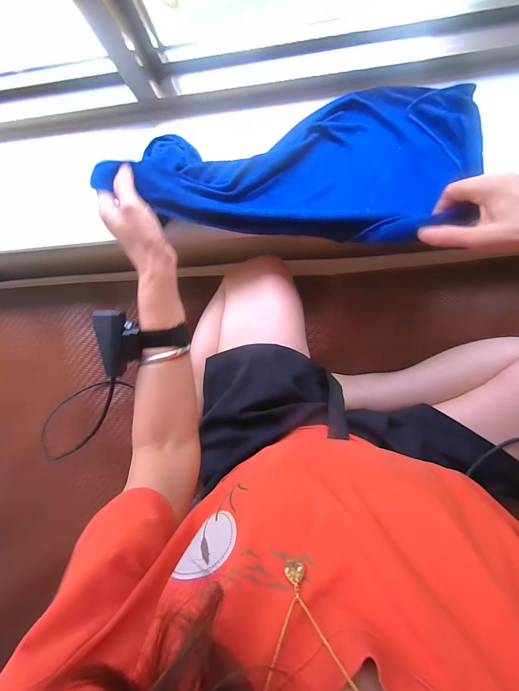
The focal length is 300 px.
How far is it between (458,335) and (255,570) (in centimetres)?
53.7

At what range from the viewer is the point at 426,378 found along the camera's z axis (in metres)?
0.471

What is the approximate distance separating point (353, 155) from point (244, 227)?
18.2 centimetres

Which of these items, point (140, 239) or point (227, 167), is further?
point (227, 167)

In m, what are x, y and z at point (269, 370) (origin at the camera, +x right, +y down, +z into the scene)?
(0.015, 0.037, 0.456)

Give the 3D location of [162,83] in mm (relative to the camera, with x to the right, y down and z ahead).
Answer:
(-136, -367, 422)

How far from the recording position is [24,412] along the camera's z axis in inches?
27.55

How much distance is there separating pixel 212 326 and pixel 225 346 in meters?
0.049

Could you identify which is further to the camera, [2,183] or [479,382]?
[2,183]

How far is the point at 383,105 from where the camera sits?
0.408 m

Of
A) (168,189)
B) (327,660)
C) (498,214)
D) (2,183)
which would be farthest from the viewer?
(2,183)

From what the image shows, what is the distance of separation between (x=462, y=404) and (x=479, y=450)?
2.64 inches

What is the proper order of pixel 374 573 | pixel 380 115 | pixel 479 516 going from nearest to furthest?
1. pixel 374 573
2. pixel 479 516
3. pixel 380 115

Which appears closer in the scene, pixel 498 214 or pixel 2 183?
pixel 498 214

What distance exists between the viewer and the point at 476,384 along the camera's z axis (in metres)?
0.439

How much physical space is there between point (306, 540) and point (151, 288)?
272 mm

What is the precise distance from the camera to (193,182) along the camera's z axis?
0.404 m

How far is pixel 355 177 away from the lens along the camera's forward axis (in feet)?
1.365

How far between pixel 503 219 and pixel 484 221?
1.6cm

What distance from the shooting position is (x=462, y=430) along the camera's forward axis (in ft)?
1.447

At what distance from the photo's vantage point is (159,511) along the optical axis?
0.245 metres

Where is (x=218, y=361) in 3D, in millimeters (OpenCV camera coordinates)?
(-66, 26, 488)

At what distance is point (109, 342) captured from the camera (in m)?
0.321
